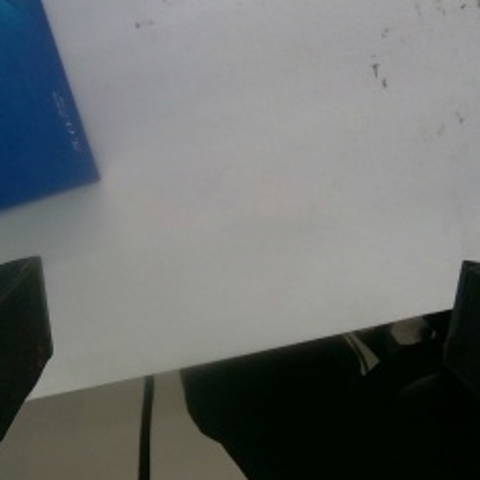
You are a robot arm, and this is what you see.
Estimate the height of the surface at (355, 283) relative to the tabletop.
0.0 in

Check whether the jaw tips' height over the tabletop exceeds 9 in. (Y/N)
N

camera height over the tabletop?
11.2 in

